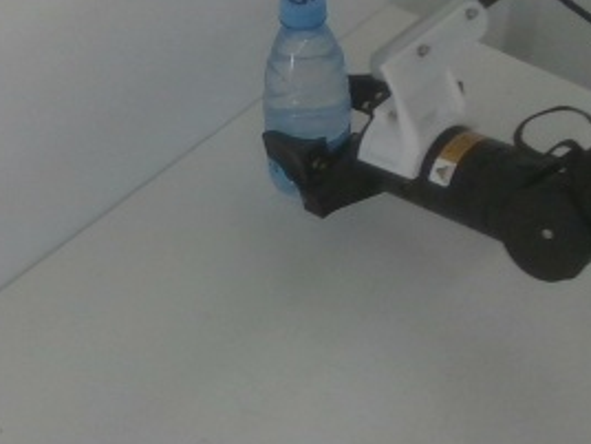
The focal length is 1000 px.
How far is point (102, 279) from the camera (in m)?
0.77
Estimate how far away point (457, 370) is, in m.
0.67
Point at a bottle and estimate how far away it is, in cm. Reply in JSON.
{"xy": [307, 78], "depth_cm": 68.1}
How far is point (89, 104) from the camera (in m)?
0.74
